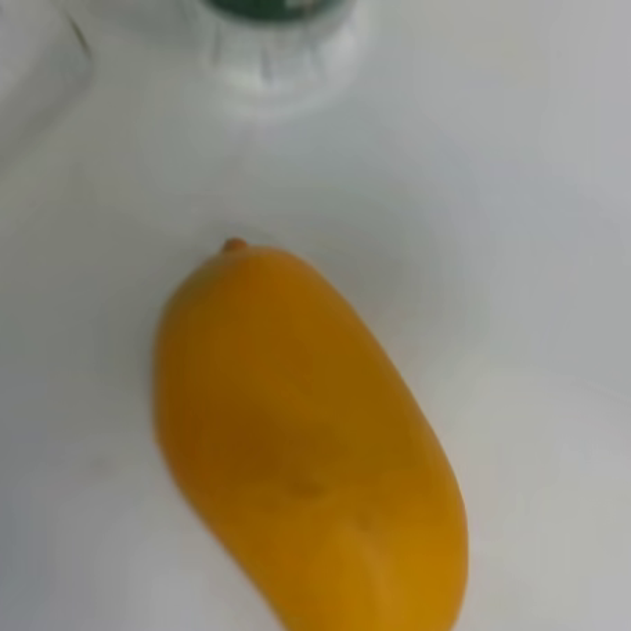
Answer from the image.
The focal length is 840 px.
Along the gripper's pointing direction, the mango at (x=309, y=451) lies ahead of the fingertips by 7.4 centimeters.
